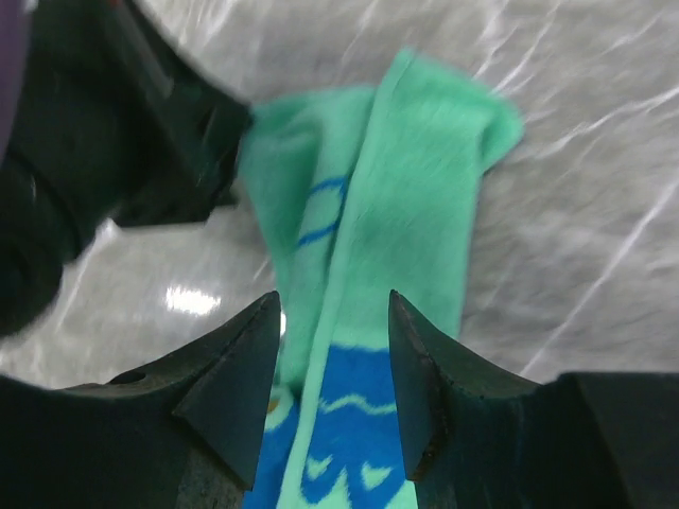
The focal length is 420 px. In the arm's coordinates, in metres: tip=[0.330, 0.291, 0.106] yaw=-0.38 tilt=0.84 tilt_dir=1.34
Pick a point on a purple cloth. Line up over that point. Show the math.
Purple cloth: at (17, 45)
Going straight down, the gripper lands at: (362, 280)
Offset right in the picture ≈ -0.076 m
Offset up in the picture ≈ 0.076 m
Picture right, in the arm's axes = (cos(yaw), sin(yaw)) = (cos(-0.38), sin(-0.38)) = (0.929, -0.371)
Picture up, in the arm's axes = (-sin(yaw), cos(yaw)) = (0.371, 0.929)
Move = offset right * picture right + offset up * picture up = -0.076 * (0.929, -0.371) + 0.076 * (0.371, 0.929) = (-0.042, 0.099) m
Target = tip + move = (0.330, 0.291) + (-0.042, 0.099) = (0.288, 0.390) m
Length of the move = sqrt((-0.042)^2 + 0.099^2) = 0.108 m
Lined up to begin with (within 0.02 m)? 0.108 >= 0.02, so no
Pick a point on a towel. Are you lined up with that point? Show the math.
Towel: at (362, 175)
Going straight down, the gripper lands at: (362, 280)
Offset right in the picture ≈ 0.001 m
Offset up in the picture ≈ 0.055 m
Picture right, in the arm's axes = (cos(yaw), sin(yaw)) = (cos(-0.38), sin(-0.38)) = (0.929, -0.371)
Picture up, in the arm's axes = (-sin(yaw), cos(yaw)) = (0.371, 0.929)
Move = offset right * picture right + offset up * picture up = 0.001 * (0.929, -0.371) + 0.055 * (0.371, 0.929) = (0.021, 0.051) m
Target = tip + move = (0.330, 0.291) + (0.021, 0.051) = (0.351, 0.342) m
Length of the move = sqrt(0.021^2 + 0.051^2) = 0.055 m
Lined up (within 0.02 m)? 0.055 >= 0.02, so no
